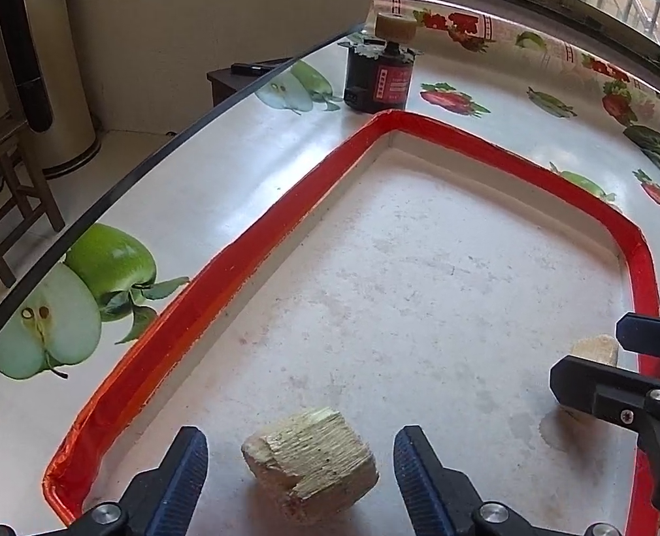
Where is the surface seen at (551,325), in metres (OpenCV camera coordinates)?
(0.117, 0.026, 0.188)

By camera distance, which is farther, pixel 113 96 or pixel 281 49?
pixel 113 96

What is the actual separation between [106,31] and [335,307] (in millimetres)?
1914

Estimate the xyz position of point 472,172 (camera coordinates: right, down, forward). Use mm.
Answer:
(102, -71, 272)

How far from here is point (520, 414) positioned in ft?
0.497

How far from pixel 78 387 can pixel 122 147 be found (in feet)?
6.316

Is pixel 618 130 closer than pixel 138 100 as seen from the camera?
Yes

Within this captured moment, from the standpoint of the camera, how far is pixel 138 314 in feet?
0.545

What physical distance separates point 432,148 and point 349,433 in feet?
0.740

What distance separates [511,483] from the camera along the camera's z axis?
13.0cm

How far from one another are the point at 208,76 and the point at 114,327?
47.18 inches

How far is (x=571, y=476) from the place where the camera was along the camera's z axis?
133 millimetres

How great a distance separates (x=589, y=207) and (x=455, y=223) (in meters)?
0.110

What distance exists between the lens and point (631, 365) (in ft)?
0.567

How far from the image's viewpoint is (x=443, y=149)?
0.900 ft

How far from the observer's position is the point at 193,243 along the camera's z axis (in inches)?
7.82

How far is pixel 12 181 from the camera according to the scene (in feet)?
3.874

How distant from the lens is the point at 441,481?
84 mm

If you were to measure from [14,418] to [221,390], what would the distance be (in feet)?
0.296

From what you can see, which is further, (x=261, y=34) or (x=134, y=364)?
(x=261, y=34)

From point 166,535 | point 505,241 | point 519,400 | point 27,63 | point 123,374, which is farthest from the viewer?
point 27,63

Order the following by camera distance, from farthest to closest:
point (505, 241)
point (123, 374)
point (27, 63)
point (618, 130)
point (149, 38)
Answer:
point (149, 38)
point (27, 63)
point (618, 130)
point (505, 241)
point (123, 374)

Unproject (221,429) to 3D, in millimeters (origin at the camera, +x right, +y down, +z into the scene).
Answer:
(-40, 59, 136)
